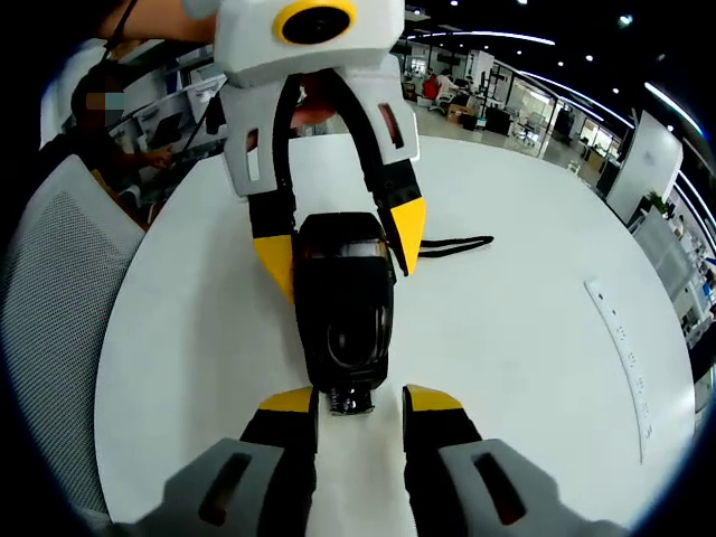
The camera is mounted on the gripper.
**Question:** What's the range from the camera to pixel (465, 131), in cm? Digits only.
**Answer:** 316.9

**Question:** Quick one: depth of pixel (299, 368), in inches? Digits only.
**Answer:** 5.6

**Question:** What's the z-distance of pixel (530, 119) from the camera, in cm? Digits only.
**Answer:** 331.0

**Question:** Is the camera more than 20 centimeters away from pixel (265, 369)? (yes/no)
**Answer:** No

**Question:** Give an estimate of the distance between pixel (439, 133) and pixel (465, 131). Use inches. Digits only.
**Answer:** 33.8

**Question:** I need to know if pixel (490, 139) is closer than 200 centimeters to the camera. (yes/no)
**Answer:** No

